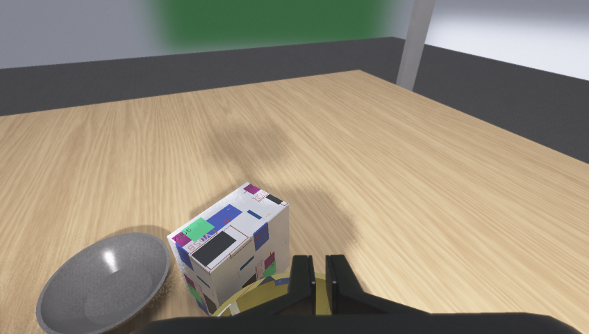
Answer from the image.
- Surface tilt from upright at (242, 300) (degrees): 8 degrees
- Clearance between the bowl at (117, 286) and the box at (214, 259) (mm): 16 mm
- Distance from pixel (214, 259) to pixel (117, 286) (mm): 143 mm
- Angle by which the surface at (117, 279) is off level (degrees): 0 degrees
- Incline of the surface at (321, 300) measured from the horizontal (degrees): 66 degrees
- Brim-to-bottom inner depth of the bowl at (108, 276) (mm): 26 mm
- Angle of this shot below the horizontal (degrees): 35 degrees
